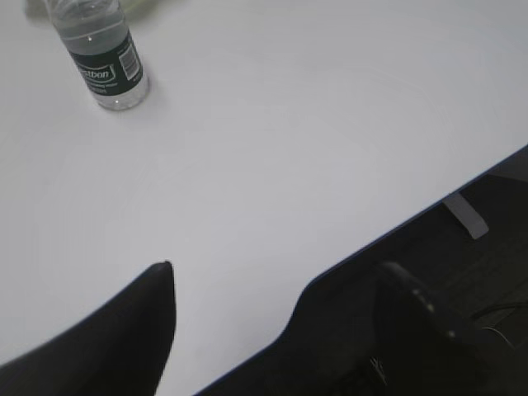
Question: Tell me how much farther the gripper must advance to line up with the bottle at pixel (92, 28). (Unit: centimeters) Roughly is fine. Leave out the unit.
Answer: 27

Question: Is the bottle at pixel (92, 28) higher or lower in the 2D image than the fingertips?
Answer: higher

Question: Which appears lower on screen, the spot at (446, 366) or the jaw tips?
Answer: the spot at (446, 366)

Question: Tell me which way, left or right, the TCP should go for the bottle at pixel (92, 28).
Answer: left

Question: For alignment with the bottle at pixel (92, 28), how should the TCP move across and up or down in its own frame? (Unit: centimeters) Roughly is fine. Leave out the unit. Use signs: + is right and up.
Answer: [-15, 7]

